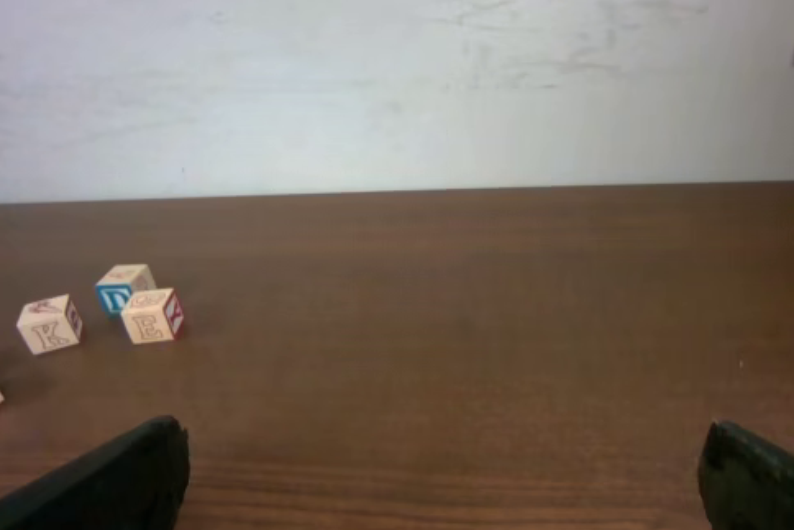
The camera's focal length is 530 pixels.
| the blue-marked cube at 125,287 offset from gripper (L/R) (metres; count right as positive) | -0.26 |
| the pale cube at 151,314 horizontal side vs hand | left |
| remaining stroke from the fingertips to the blue-marked cube at 125,287 (metres) | 0.30 |
| sensor-to-pale cube at 151,314 distance (metres) | 0.40 |
